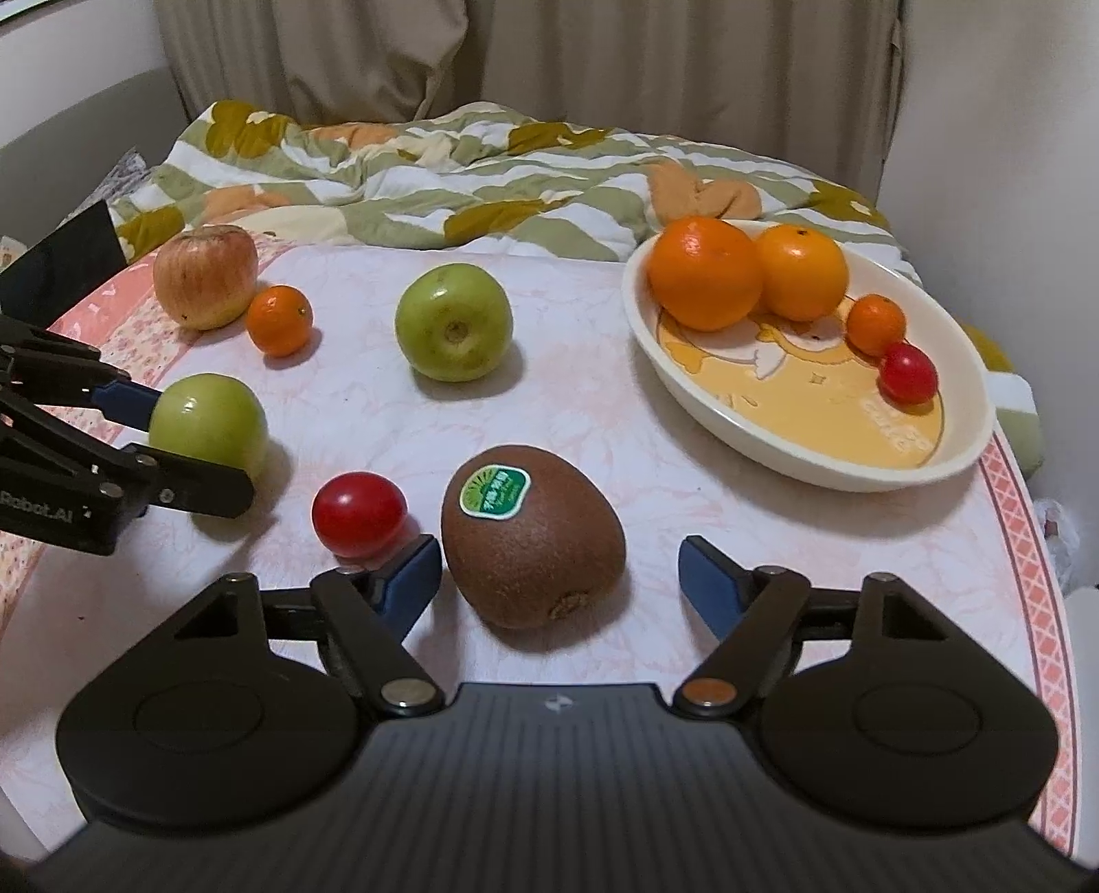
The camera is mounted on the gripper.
Which lies at a shorter distance from the camera: the red apple seen at [205, 275] or the striped quilt seen at [481, 179]? -> the red apple
Looking at the picture, what's the actual width of the brown kiwi seen at [534, 547], in cm? -> 4.9 centimetres
Estimate how far from the lens the red tomato seen at [359, 512] is. Report lengths in cm. -> 15.5 centimetres
I need to know which of the brown kiwi seen at [534, 547] and the cream oval bowl seen at [818, 461] is farther from the camera. -> the cream oval bowl
